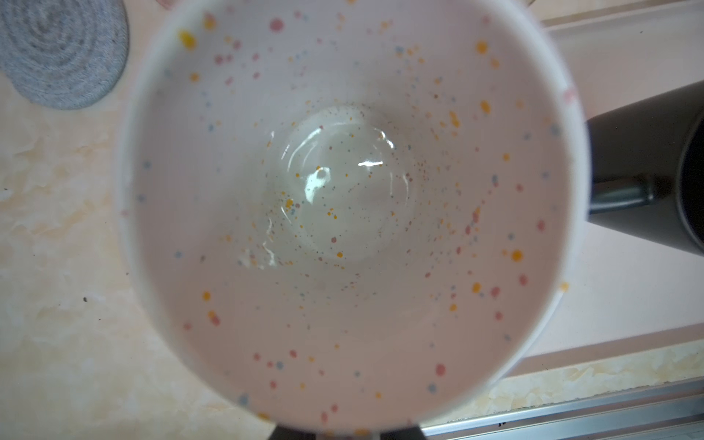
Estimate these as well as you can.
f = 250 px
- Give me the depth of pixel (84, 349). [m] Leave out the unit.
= 0.225
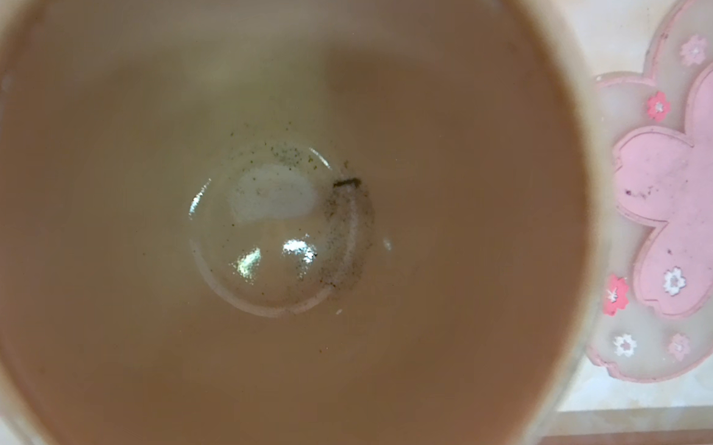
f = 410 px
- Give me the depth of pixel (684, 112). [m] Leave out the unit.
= 0.201
